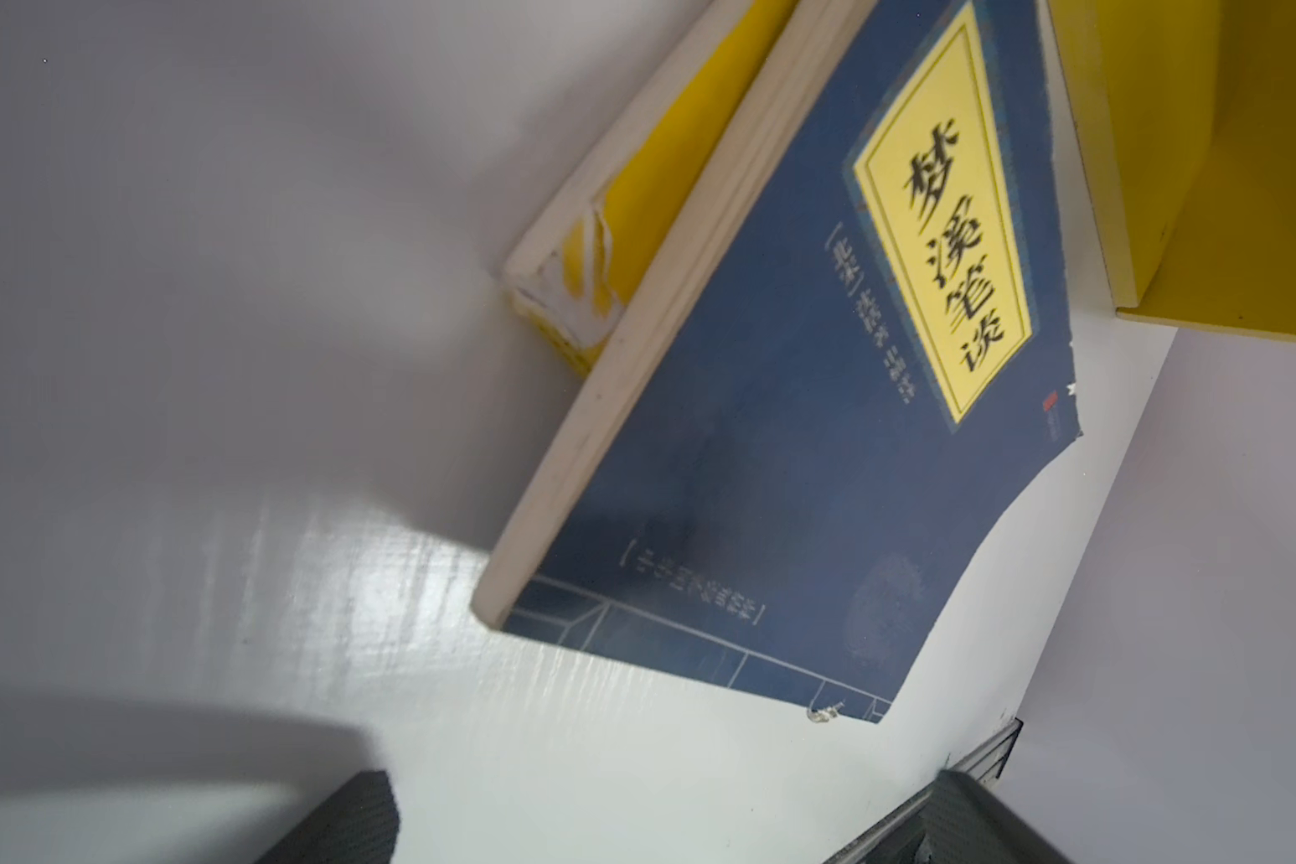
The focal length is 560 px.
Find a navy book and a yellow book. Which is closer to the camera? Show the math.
Navy book: pixel (852, 410), depth: about 11.8 cm
Yellow book: pixel (579, 263), depth: about 8.1 cm
Depths: 8.1 < 11.8
Closer: yellow book
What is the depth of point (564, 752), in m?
0.129
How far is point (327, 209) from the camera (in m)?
0.067
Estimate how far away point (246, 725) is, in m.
0.080
